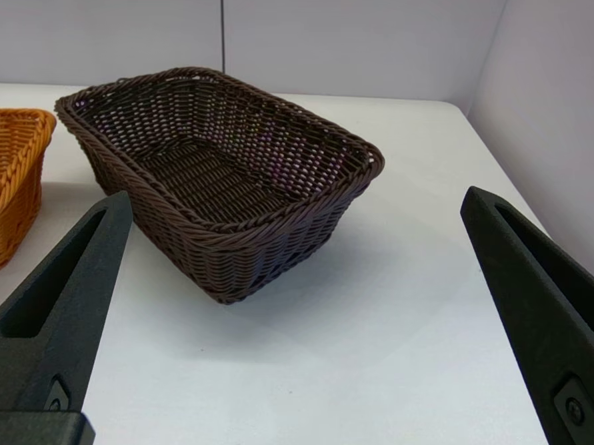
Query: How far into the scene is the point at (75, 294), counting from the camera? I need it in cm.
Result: 8.2 cm
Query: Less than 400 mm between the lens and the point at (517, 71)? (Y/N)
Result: N
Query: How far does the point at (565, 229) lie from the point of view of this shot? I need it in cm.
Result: 53.8 cm
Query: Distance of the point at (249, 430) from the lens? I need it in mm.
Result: 298 mm
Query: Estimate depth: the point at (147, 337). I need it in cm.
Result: 35.0 cm
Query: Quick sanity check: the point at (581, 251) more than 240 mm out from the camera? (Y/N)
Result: Y
